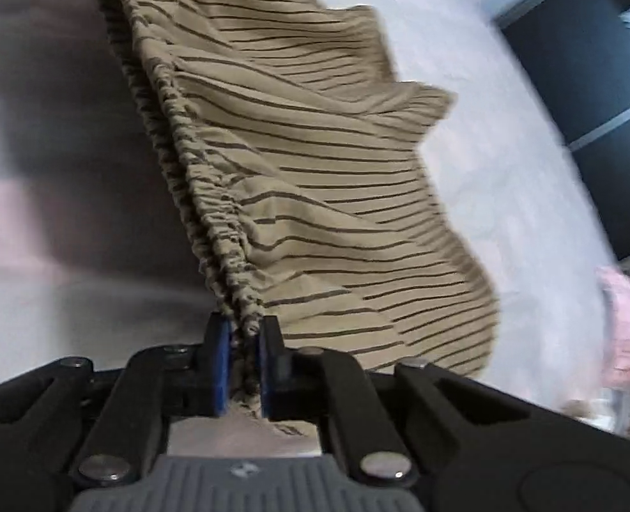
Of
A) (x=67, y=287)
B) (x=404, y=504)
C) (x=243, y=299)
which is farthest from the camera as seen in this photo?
(x=67, y=287)

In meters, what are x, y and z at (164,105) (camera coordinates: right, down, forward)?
(-0.046, -0.047, 0.139)

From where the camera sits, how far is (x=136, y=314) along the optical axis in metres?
0.215

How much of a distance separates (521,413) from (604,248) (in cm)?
135.3

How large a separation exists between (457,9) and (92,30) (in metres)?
1.002

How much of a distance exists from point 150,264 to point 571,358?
25.39 inches

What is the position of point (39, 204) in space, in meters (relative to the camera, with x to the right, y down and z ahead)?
(-0.127, -0.022, 0.197)

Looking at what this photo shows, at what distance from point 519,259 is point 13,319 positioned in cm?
58.2

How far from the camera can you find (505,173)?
693mm

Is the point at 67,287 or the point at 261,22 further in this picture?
the point at 261,22

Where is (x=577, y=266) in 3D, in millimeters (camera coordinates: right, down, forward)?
(515, 29, 845)

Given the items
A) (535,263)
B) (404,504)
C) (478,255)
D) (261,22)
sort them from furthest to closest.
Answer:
(535,263) > (478,255) > (261,22) > (404,504)

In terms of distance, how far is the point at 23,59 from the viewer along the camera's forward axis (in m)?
0.212

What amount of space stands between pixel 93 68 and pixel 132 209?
92 mm

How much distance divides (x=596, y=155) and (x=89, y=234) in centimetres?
242.1

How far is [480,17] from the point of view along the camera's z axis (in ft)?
3.978

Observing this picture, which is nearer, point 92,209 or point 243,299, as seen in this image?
point 243,299

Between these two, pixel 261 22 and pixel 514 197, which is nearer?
pixel 261 22

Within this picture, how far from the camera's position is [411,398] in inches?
3.23

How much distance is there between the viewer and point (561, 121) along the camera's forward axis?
211.5cm

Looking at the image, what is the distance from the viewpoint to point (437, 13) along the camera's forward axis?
0.841m

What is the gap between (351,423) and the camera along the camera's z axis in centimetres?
7.1

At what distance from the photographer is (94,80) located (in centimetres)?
24.1
